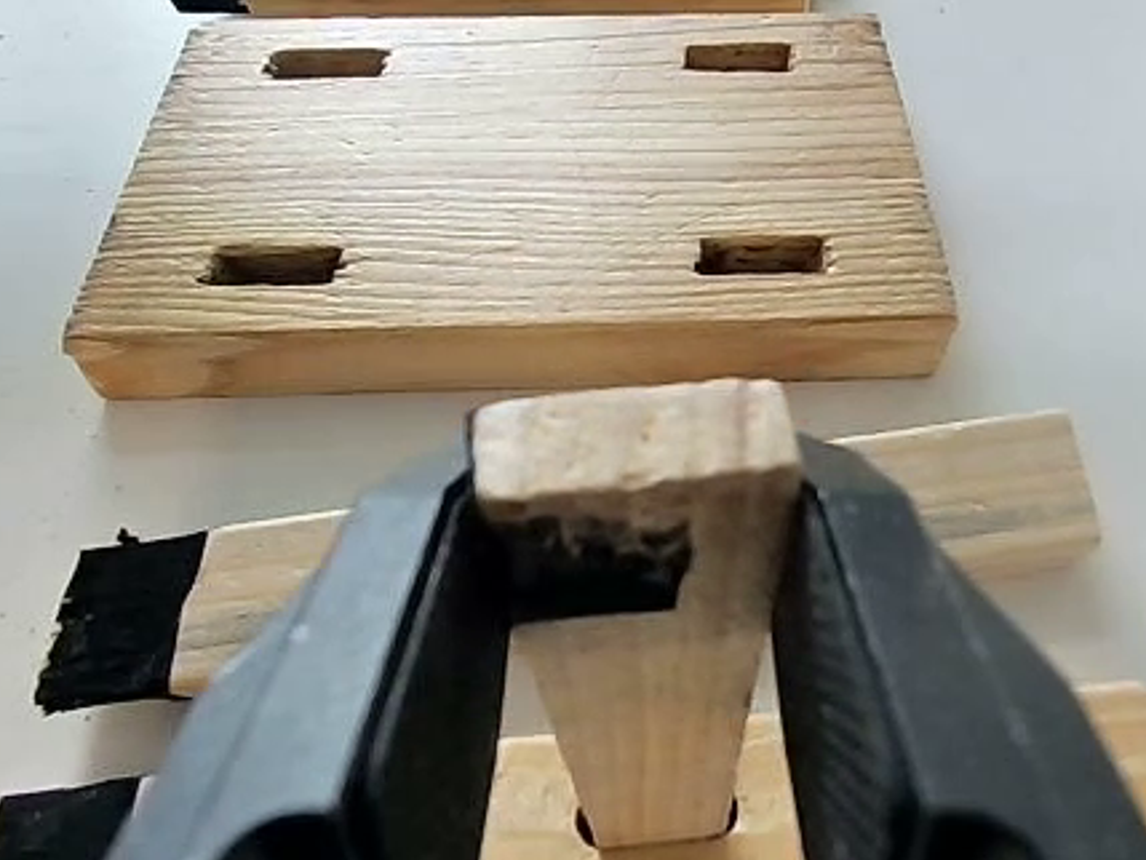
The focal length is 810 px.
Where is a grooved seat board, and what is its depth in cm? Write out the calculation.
Location: (484, 201)
Edges: (115, 210), (922, 189)
Size in pixels = sqrt((922 - 115)**2 + (210 - 189)**2) = 807 px
True size ~ 22.7 cm
Distance from the camera = focal length * true size / size in pixels = 810 * 22.7 / 807 = 22.8 cm
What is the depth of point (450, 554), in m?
0.07
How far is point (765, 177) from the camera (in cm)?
23.5
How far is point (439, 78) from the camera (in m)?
0.26
